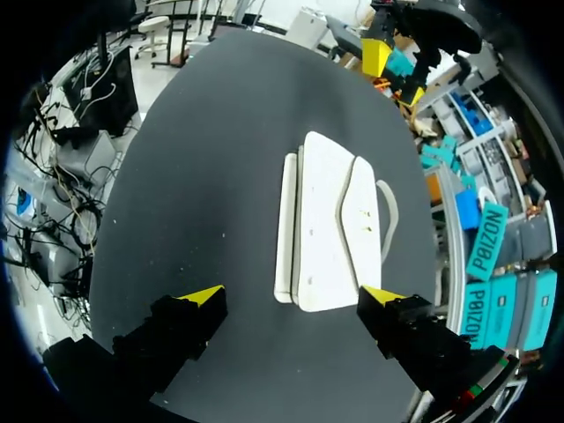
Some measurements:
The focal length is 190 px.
What is the depth value of the point at x=181, y=151?

198 millimetres.

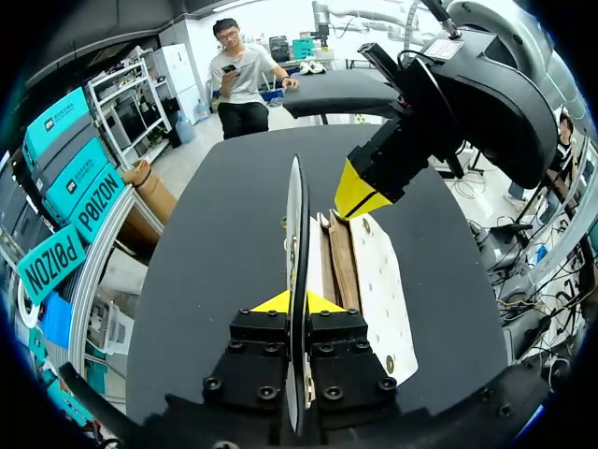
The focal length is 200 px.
What is the depth value of the point at x=357, y=353?

66 millimetres.

